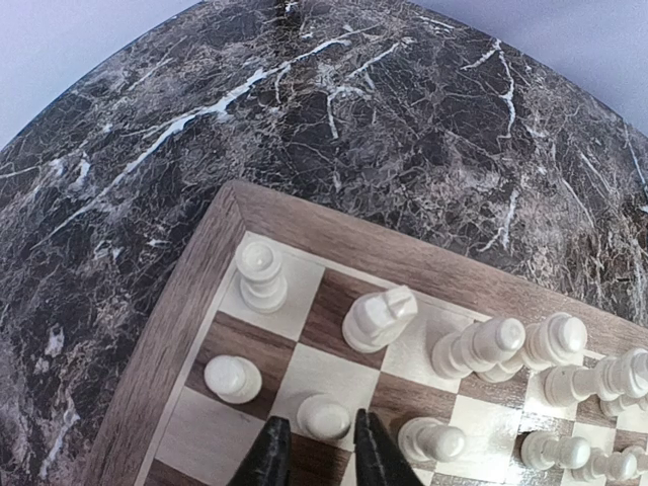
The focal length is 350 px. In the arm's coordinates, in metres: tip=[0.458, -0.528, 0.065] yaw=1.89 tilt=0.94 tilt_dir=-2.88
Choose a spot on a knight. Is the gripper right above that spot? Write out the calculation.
Knight: pixel (380, 316)
Going straight down, the gripper lands at: (321, 428)
Offset right in the picture: about 0.012 m
Offset up in the picture: about 0.028 m
Picture right, in the arm's axes = (cos(yaw), sin(yaw)) = (cos(1.89), sin(1.89)) = (-0.314, 0.949)
Picture up, in the arm's axes = (-sin(yaw), cos(yaw)) = (-0.949, -0.314)
Move = offset right * picture right + offset up * picture up = 0.012 * (-0.314, 0.949) + 0.028 * (-0.949, -0.314) = (-0.030, 0.003) m
Goal = tip + move = (0.458, -0.528) + (-0.030, 0.003) = (0.428, -0.525) m
Distance to move = sqrt((-0.030)^2 + 0.003^2) = 0.030 m
Lined up (within 0.02 m)? 0.030 >= 0.02, so no
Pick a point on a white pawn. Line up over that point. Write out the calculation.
White pawn: pixel (324, 415)
Going straight down, the gripper lands at: (321, 428)
Offset right in the picture: about 0.002 m
Offset up in the picture: about 0.005 m
Picture right, in the arm's axes = (cos(yaw), sin(yaw)) = (cos(1.89), sin(1.89)) = (-0.314, 0.949)
Picture up, in the arm's axes = (-sin(yaw), cos(yaw)) = (-0.949, -0.314)
Move = offset right * picture right + offset up * picture up = 0.002 * (-0.314, 0.949) + 0.005 * (-0.949, -0.314) = (-0.005, 0.000) m
Goal = tip + move = (0.458, -0.528) + (-0.005, 0.000) = (0.453, -0.528) m
Distance to move = sqrt((-0.005)^2 + 0.000^2) = 0.005 m
Lined up before the move (within 0.02 m)? 0.005 < 0.02, so yes
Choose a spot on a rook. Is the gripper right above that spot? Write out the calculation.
Rook: pixel (260, 274)
Going straight down, the gripper lands at: (321, 428)
Offset right in the picture: about -0.018 m
Offset up in the picture: about 0.041 m
Picture right, in the arm's axes = (cos(yaw), sin(yaw)) = (cos(1.89), sin(1.89)) = (-0.314, 0.949)
Picture up, in the arm's axes = (-sin(yaw), cos(yaw)) = (-0.949, -0.314)
Move = offset right * picture right + offset up * picture up = -0.018 * (-0.314, 0.949) + 0.041 * (-0.949, -0.314) = (-0.033, -0.030) m
Goal = tip + move = (0.458, -0.528) + (-0.033, -0.030) = (0.425, -0.558) m
Distance to move = sqrt((-0.033)^2 + (-0.030)^2) = 0.045 m
Lined up (within 0.02 m)? 0.045 >= 0.02, so no
